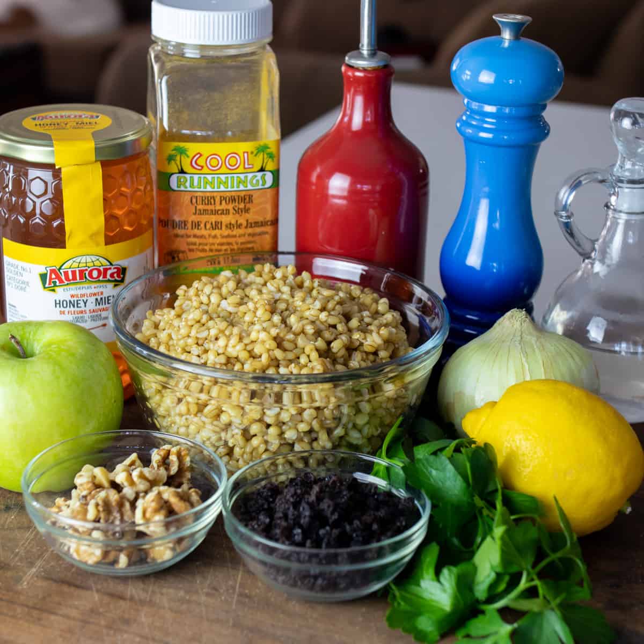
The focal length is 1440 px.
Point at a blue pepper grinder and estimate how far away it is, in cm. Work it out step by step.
Position in the image: (497, 178)
Endpoints: (476, 335), (515, 16)
Size in the image = √((515 - 476)² + (335 - 16)²) = 321 px
Physical size ≈ 18.5 cm
Distance from the camera = focal length × physical size / size in the image = 1440 × 18.5 / 321 = 83.0 cm
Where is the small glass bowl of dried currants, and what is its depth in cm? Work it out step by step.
Position in the image: (324, 522)
Endpoints: (224, 515), (425, 528)
Size in the image = √((425 - 224)² + (528 - 515)²) = 201 px
Physical size ≈ 9.5 cm
Distance from the camera = focal length × physical size / size in the image = 1440 × 9.5 / 201 = 68.1 cm
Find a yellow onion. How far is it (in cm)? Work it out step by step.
Position in the image: (510, 365)
Endpoints: (439, 386), (583, 347)
Size in the image = √((583 - 439)² + (386 - 347)²) = 149 px
Physical size ≈ 8.2 cm
Distance from the camera = focal length × physical size / size in the image = 1440 × 8.2 / 149 = 79.2 cm
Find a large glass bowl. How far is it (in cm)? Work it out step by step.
Position in the image: (279, 396)
Endpoints: (132, 371), (431, 368)
Size in the image = √((431 - 132)² + (371 - 368)²) = 299 px
Physical size ≈ 15.5 cm
Distance from the camera = focal length × physical size / size in the image = 1440 × 15.5 / 299 = 74.6 cm
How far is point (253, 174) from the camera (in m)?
0.852
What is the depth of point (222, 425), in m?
0.739
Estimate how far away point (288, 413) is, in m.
0.730
